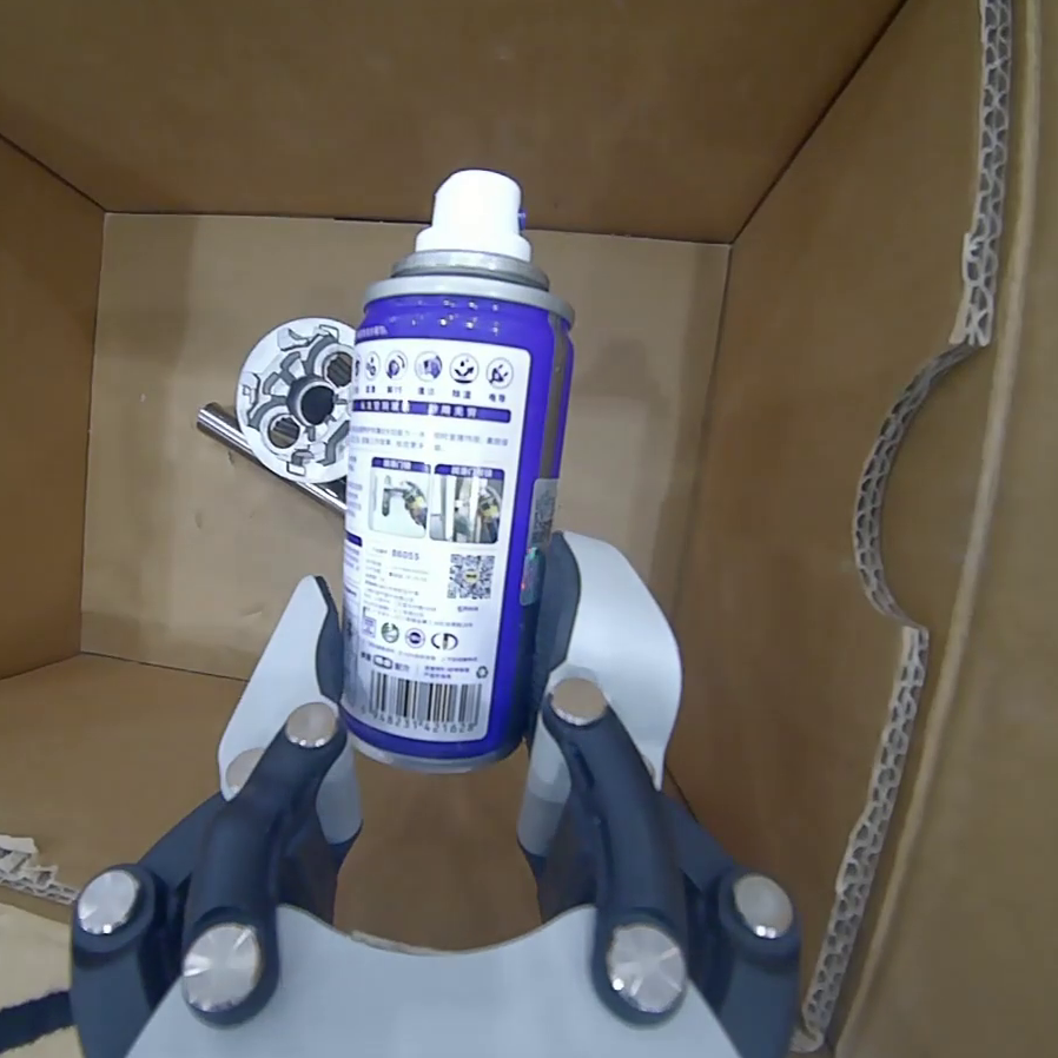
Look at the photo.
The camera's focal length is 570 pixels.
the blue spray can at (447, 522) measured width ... 0.039 m
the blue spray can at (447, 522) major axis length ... 0.111 m
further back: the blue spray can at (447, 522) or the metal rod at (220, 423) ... The metal rod
